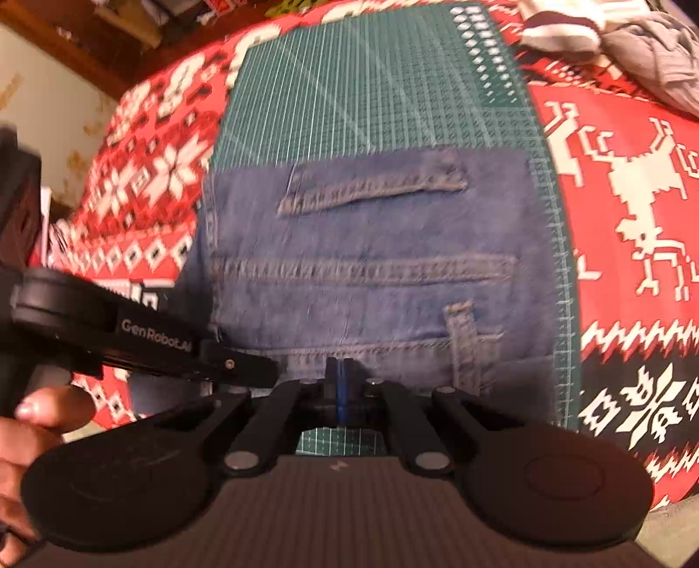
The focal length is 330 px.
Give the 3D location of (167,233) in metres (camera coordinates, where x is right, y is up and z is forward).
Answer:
(-0.174, 0.055, 0.297)

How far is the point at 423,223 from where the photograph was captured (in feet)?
0.584

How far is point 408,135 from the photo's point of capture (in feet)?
0.745

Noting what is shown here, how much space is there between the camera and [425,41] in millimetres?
243

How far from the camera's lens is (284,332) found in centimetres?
19.7

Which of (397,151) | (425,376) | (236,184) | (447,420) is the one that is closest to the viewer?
(447,420)

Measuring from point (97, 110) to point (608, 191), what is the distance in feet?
6.528

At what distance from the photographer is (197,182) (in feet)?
0.976

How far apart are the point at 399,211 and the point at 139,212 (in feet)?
1.011

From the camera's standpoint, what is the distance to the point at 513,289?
0.158 m

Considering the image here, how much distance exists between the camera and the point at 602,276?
0.159m

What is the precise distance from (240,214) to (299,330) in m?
0.097

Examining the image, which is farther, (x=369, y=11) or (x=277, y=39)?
(x=277, y=39)

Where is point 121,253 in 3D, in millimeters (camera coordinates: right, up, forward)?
(-257, 40, 323)

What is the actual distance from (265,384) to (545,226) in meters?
0.200

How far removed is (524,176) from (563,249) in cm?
5.4

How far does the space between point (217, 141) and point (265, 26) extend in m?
0.223

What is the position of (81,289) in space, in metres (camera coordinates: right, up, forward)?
(-0.081, -0.001, 0.079)

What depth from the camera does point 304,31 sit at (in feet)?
1.004

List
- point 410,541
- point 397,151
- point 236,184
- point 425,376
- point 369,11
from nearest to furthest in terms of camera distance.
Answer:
1. point 410,541
2. point 425,376
3. point 397,151
4. point 236,184
5. point 369,11

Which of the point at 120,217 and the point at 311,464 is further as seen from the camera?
the point at 120,217

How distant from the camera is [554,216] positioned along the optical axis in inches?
6.98

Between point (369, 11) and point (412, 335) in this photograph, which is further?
point (369, 11)
